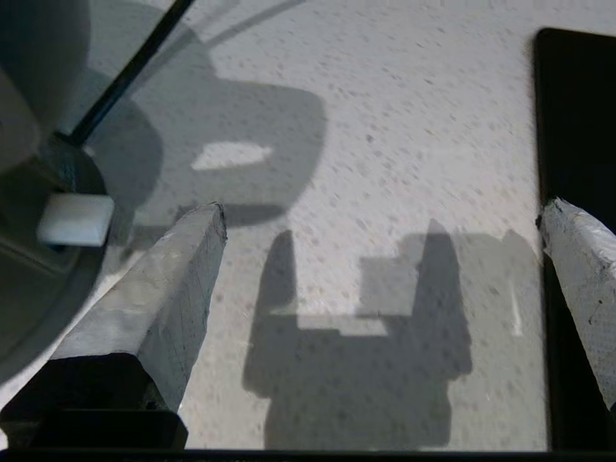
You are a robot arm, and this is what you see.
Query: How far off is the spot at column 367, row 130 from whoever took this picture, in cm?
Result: 22.9 cm.
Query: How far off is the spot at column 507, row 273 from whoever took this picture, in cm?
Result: 19.2 cm.
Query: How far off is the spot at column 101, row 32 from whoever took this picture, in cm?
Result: 26.0 cm.
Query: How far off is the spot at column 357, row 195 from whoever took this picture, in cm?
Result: 21.4 cm.
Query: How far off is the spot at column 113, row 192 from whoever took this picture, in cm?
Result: 21.6 cm.
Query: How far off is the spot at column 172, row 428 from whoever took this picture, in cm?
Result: 7.0 cm.
